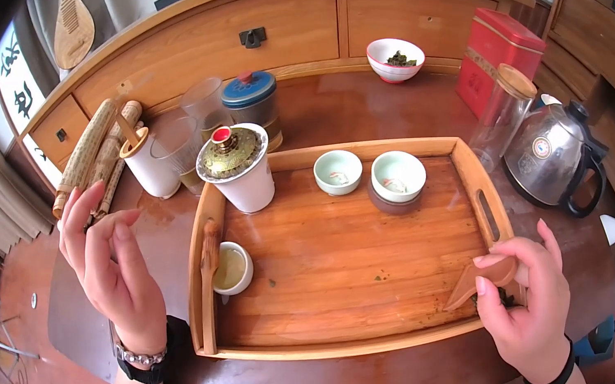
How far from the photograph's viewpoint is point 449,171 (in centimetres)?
31.3

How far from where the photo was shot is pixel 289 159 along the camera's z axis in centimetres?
33.4

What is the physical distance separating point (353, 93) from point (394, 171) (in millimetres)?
246

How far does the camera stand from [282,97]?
1.542 ft

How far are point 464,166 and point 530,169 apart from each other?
10.3 centimetres

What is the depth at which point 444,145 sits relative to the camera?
318mm

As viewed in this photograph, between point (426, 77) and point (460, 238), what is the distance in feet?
1.258

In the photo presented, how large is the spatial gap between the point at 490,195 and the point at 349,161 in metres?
0.183

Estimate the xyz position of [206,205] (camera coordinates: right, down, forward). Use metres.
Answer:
(-0.126, 0.014, 0.295)

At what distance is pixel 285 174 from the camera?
345 millimetres

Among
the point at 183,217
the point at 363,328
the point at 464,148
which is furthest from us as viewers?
the point at 183,217

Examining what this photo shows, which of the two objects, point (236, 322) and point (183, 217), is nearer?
point (236, 322)

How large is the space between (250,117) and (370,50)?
28.1 cm

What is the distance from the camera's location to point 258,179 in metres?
0.282

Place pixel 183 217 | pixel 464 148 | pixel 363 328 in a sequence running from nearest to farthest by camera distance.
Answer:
pixel 363 328 < pixel 464 148 < pixel 183 217

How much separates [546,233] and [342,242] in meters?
0.220

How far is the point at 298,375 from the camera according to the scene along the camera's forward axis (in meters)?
0.207

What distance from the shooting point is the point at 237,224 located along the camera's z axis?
30.9 cm

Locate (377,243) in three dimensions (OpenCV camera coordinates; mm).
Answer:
(77, 57, 268)

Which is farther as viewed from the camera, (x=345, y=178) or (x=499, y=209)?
(x=345, y=178)

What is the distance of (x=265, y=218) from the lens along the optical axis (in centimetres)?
30.9

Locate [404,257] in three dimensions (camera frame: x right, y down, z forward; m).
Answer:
(0.105, 0.071, 0.254)
